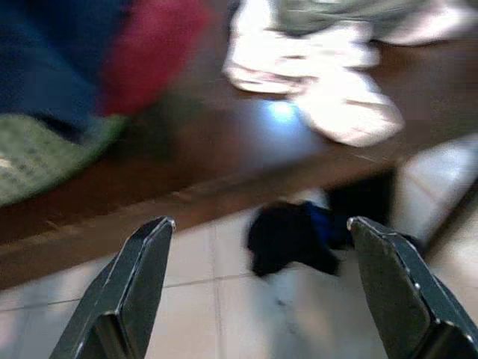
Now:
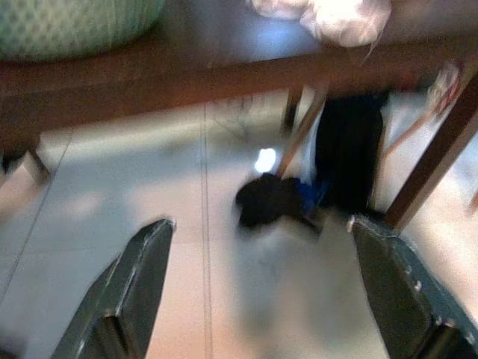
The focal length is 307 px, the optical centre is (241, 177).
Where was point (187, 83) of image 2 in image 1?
hidden
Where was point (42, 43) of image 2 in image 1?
out of view
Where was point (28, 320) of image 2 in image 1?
out of view
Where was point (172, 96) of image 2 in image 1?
hidden
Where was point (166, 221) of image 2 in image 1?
on the gripper
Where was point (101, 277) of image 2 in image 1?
on the gripper
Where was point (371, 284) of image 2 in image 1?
on the gripper
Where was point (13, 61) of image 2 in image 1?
out of view
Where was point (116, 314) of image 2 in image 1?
on the gripper
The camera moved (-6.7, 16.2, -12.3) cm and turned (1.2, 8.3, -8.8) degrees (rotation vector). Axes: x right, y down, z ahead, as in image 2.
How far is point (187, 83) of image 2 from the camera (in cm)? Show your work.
In image 1: hidden, so can't triangulate
Depth ~ 29.8 cm
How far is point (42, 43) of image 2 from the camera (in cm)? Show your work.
In image 1: out of view, so can't triangulate
Depth ~ 26.5 cm
